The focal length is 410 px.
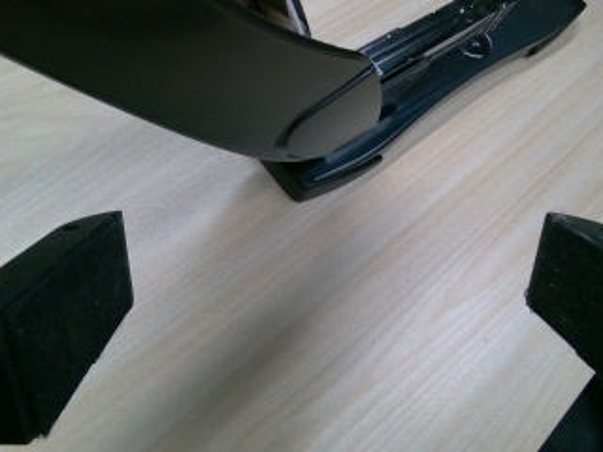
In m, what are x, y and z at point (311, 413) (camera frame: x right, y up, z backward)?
(0.004, -0.074, -0.161)

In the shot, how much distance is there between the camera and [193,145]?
19.3 cm

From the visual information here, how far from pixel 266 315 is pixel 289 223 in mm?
43

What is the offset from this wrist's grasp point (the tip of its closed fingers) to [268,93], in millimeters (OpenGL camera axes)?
(-17, 32, 18)

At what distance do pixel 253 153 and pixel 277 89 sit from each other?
26mm

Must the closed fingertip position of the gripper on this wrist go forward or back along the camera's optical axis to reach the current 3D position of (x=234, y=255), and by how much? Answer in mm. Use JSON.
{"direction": "forward", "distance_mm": 67}

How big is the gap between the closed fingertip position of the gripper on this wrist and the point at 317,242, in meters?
0.08

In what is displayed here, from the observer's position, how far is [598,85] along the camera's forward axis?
0.25 m

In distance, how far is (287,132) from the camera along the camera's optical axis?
0.12 meters

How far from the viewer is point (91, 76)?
0.06 meters

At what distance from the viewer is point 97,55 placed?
6.1 cm

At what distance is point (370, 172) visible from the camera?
20.4cm

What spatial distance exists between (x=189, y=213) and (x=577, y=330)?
5.80 inches

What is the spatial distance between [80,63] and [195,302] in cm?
12.2

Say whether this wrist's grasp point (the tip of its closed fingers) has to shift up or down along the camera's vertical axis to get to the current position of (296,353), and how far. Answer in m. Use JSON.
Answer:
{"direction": "down", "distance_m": 0.050}

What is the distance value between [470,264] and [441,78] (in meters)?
0.10

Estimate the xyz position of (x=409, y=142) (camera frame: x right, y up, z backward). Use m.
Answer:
(0.057, 0.044, -0.215)

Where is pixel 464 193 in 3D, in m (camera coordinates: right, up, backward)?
(0.084, 0.017, -0.210)

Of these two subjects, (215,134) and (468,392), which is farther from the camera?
(468,392)

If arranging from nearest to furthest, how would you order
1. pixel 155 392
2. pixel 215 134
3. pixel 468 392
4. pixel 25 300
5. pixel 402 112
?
pixel 25 300, pixel 215 134, pixel 155 392, pixel 468 392, pixel 402 112

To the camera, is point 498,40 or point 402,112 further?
point 498,40

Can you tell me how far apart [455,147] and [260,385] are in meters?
0.15

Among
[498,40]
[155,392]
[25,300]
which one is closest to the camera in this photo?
[25,300]

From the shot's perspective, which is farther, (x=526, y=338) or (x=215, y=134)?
(x=526, y=338)

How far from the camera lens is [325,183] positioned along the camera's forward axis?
186mm

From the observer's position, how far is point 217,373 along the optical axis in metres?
0.16

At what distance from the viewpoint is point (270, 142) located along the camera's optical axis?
0.12 meters
